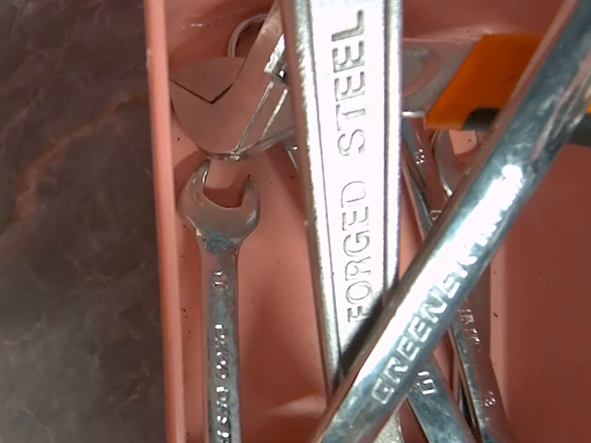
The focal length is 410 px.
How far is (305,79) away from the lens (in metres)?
0.099

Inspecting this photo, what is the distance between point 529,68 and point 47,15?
148 mm

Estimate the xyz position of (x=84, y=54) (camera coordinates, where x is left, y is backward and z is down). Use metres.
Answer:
(0.078, -0.142, -0.059)

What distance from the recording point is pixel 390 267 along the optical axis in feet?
0.395

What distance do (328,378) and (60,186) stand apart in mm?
111

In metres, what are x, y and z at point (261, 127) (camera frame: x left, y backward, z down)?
(0.012, -0.136, -0.028)

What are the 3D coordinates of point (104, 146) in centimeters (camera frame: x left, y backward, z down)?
(7.2, -14.4, -2.7)

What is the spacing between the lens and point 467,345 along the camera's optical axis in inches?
7.33

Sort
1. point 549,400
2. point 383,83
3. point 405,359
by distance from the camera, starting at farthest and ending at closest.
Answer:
point 549,400 → point 405,359 → point 383,83

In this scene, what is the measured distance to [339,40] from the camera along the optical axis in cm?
9.7

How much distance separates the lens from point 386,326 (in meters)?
0.121

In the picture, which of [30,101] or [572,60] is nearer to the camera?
[572,60]

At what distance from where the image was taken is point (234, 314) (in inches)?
5.54

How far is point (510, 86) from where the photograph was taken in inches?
4.96

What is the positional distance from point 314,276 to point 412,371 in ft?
0.117

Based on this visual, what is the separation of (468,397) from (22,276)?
17.8 centimetres

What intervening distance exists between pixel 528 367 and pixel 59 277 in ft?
0.588

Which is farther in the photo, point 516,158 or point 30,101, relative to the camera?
point 30,101

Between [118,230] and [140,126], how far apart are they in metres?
0.038

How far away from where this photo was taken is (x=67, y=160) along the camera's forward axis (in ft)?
0.456

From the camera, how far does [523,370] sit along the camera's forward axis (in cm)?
18.4

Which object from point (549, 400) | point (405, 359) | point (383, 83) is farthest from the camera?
point (549, 400)
